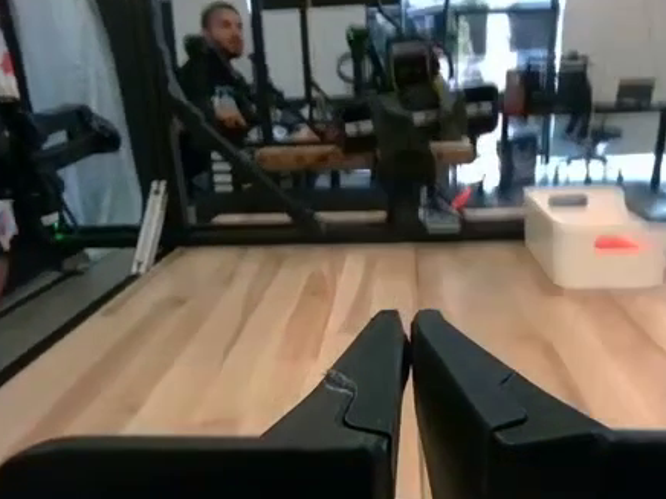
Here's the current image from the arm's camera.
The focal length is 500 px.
What depth does the camera see the spot at pixel (170,263) at? A rough figure will do. -> ~0.74 m
What depth does the camera see the spot at pixel (546,331) at? A rough figure will do. -> ~0.48 m
What depth does the camera see the spot at pixel (49,315) at? A rough figure will do. -> ~0.59 m
What depth does the camera see the spot at pixel (515,234) at? A rough figure will do. -> ~0.75 m
What depth does the camera see the spot at pixel (208,276) at? A rough figure will do. -> ~0.68 m
What depth does the camera see the spot at pixel (659,34) at? A rough figure will do. -> ~3.82 m
What is the distance between the spot at pixel (546,331) and the spot at pixel (659,34), measured point to point? A rough figure will do. -> ~4.52 m
